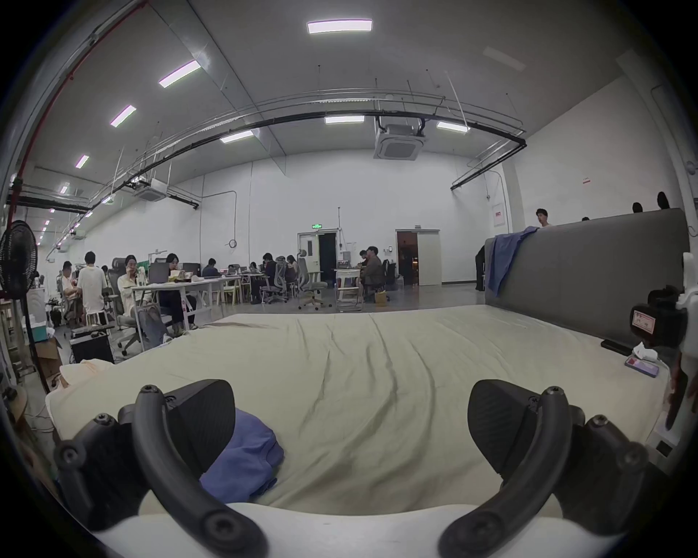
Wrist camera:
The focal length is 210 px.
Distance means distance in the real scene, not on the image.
Straight-line distance, the spot at column 224, row 249 to the spot at column 348, row 150: 612.2 centimeters.
Between the spot at column 348, row 150 and the spot at column 301, row 411, the one that lies farther from the camera is the spot at column 348, row 150.
Between the spot at column 429, row 396 and the spot at column 224, row 249, the lens is nearest to the spot at column 429, row 396.
The spot at column 283, row 404 sits 42.6 centimeters from the camera.
From the spot at column 361, row 154 to the spot at column 429, row 396 it is 819.9 centimeters.
Relative to the camera, the spot at column 361, row 403 sits at a depth of 43.7 centimeters.
In the real scene, the spot at column 283, row 404 and the spot at column 361, row 403 are separated by 18.9 centimeters, point to point.
The distance between the lens and the spot at column 361, row 154 is 691.4 centimeters.
